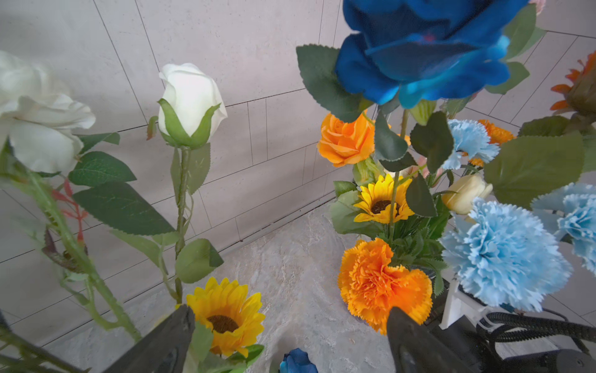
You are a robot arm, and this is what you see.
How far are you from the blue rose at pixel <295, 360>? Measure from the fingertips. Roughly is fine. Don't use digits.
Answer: Three hundred twenty-five millimetres.
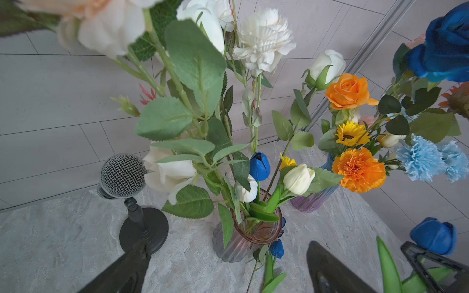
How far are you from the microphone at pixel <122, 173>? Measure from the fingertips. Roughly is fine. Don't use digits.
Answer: One hundred fifty-seven millimetres.
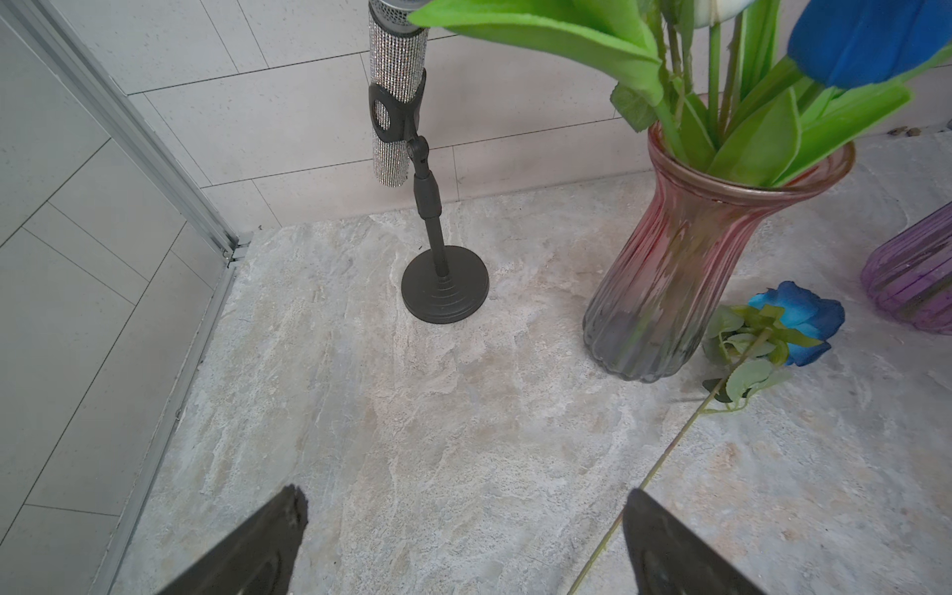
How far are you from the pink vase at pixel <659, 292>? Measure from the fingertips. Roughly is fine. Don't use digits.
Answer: Two hundred thirty-four millimetres.
